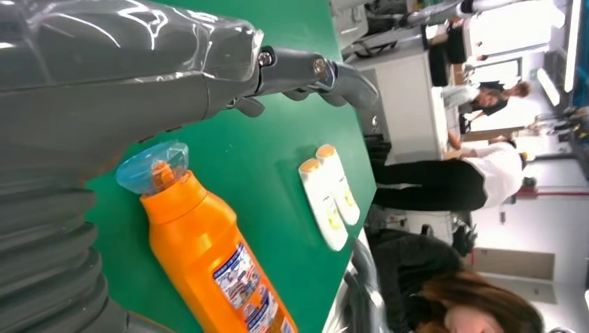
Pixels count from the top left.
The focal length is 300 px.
sensor-to-bottle near (208, 257) distance:
10.9 inches
the surface at (136, 176) distance from viewpoint:
10.1 inches
measured depth of the surface at (173, 191):
10.4 inches
the surface at (132, 178) distance from lens:
10.1 inches
